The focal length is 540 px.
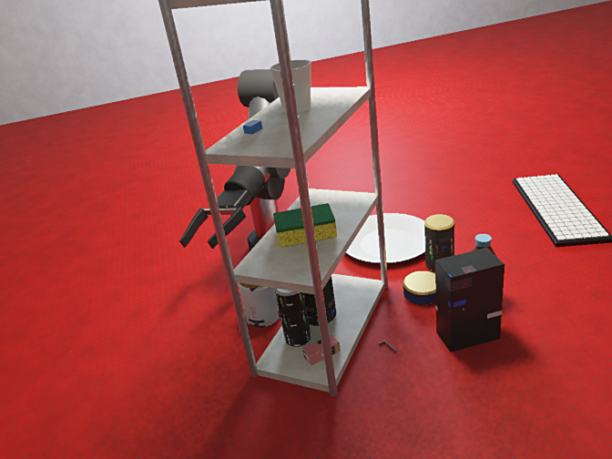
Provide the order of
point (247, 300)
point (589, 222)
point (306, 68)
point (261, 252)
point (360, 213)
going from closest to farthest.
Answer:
point (306, 68) < point (261, 252) < point (360, 213) < point (247, 300) < point (589, 222)

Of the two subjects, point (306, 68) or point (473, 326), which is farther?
point (473, 326)

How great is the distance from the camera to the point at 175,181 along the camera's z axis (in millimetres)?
1924

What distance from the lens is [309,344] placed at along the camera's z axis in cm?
107.0

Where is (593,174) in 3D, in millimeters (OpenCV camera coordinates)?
(827, -159, 1562)

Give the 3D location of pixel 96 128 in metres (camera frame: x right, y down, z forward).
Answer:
(-1.034, -0.496, 2.637)

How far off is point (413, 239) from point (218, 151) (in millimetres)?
713

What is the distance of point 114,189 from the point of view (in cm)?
193.3

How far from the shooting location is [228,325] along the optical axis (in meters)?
1.180

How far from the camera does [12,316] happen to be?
4.329 feet

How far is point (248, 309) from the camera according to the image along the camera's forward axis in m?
1.138

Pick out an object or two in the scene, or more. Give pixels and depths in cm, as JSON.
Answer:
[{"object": "can", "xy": [293, 317], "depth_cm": 102.6}, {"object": "sponge", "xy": [294, 226], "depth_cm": 96.0}, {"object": "plate", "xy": [397, 239], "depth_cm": 139.0}, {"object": "box", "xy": [316, 351], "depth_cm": 101.7}]

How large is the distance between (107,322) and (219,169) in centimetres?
85.3

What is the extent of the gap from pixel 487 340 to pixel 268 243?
1.500 ft

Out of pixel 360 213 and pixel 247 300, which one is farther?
pixel 247 300

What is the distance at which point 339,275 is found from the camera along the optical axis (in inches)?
49.69

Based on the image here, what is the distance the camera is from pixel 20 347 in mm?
1208

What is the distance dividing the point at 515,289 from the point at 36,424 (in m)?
0.994
